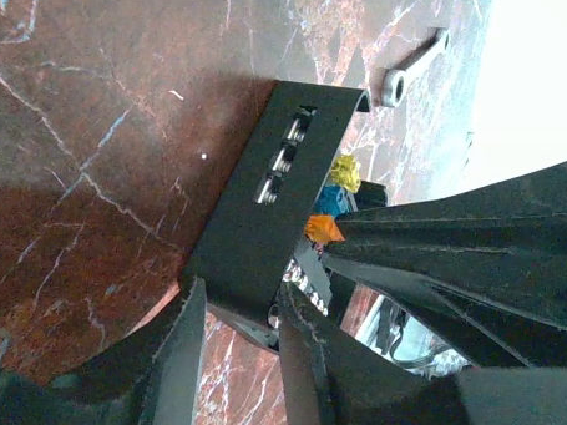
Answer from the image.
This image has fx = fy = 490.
Q1. How far from the camera would you say the spot at pixel column 415, row 160 is?
A1. 42.8 cm

Q2. The spot at pixel column 222, row 253 or the spot at pixel column 1, row 177, farther from camera?
A2. the spot at pixel column 222, row 253

Q3. From this vantage point, how far off is the spot at pixel column 263, row 382?
A3. 24.0 cm

Q4. Which of the spot at pixel column 180, row 344 and the spot at pixel column 439, row 25 is at the greater distance from the camera?
A4. the spot at pixel column 439, row 25

